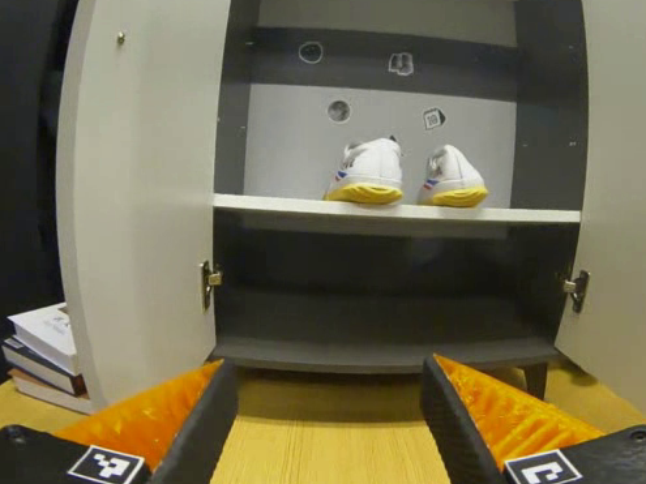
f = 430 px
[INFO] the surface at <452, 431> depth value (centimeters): 11
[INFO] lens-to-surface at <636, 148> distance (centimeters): 34
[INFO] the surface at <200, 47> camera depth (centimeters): 35
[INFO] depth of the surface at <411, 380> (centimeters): 62
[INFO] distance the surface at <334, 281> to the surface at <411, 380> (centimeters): 24
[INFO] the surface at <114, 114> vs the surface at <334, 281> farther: surface at <334, 281>
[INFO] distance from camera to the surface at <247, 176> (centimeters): 70
